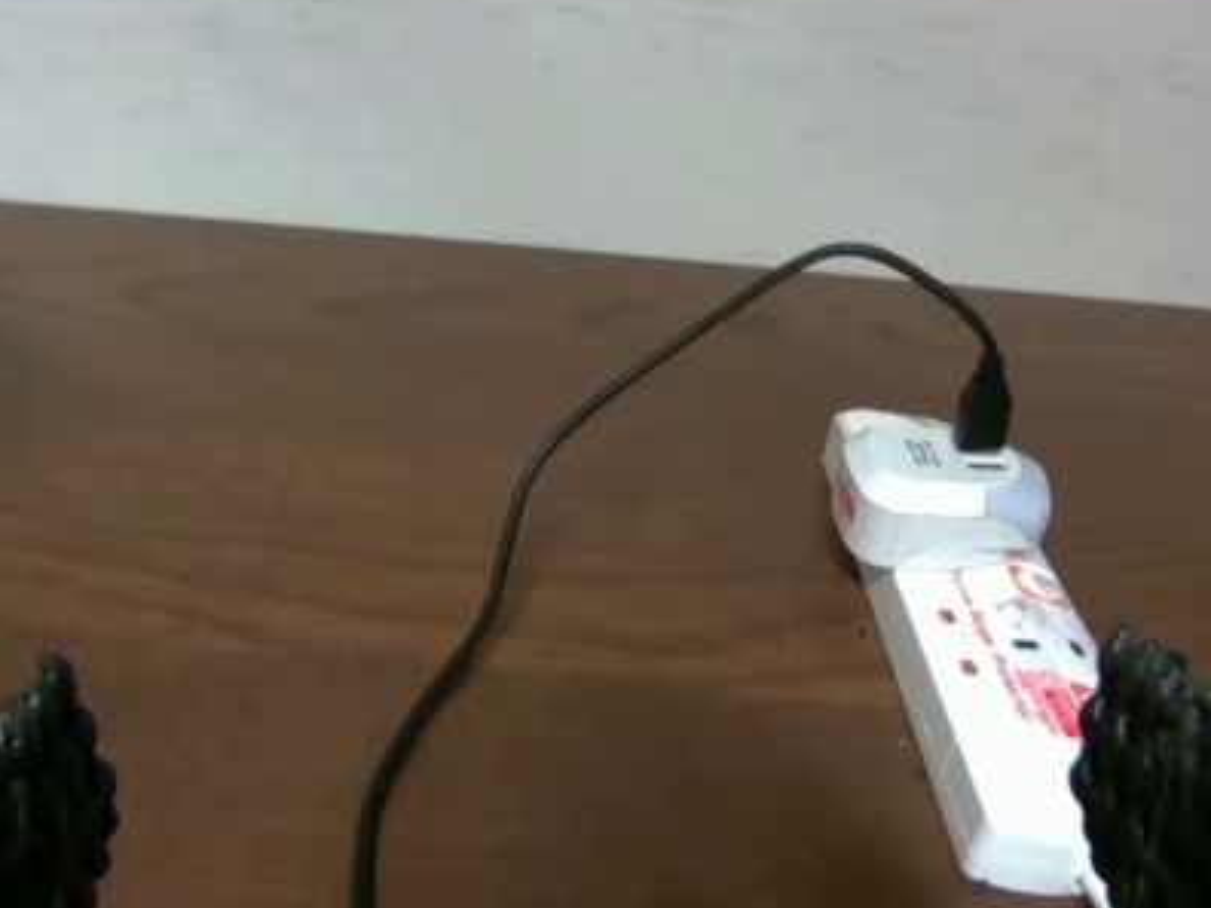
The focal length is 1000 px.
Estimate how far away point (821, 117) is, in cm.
57.1
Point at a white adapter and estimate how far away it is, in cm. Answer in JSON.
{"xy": [937, 512], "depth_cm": 32.4}
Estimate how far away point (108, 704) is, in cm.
29.4
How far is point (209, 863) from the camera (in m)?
0.252
